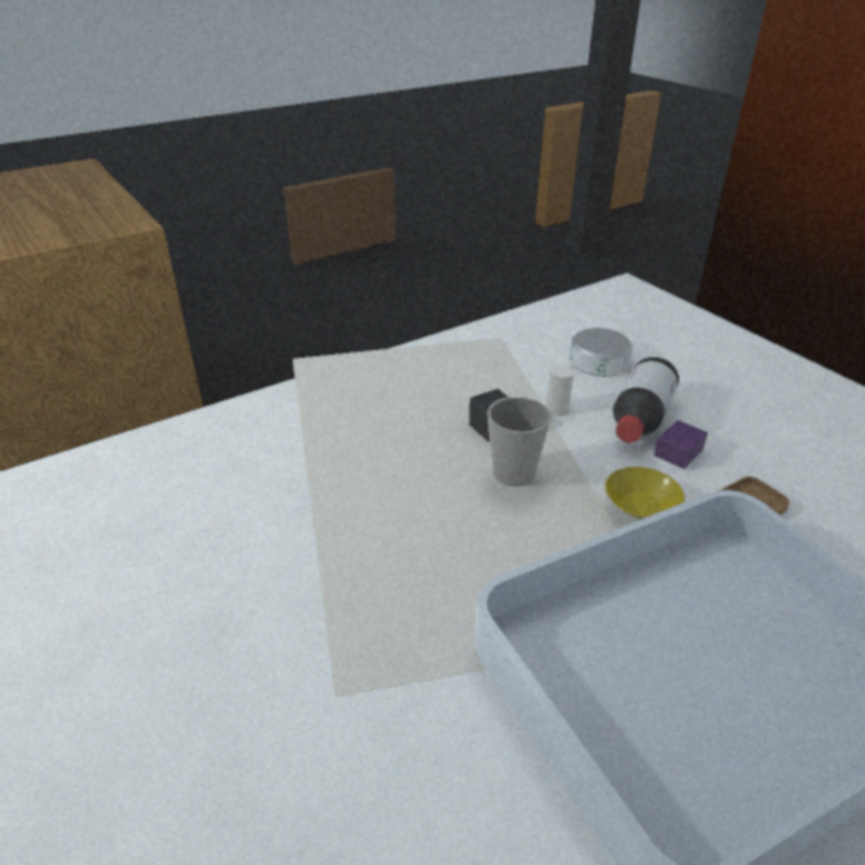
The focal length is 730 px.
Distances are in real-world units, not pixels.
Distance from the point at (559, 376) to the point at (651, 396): 111 millimeters
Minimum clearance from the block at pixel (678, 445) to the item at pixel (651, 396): 11 millimeters
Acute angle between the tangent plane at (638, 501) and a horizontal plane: 1 degree
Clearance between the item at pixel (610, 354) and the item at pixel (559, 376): 83 millimeters
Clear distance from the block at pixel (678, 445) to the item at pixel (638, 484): 54 millimeters
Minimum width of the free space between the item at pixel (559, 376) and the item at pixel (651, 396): 56 millimeters
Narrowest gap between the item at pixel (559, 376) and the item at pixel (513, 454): 99 millimeters
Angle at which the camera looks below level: 36 degrees
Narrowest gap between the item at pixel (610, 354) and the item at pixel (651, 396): 37 millimeters
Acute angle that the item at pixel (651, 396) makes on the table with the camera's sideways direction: 63 degrees
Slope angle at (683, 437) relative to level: 1 degree
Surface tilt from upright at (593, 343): 89 degrees
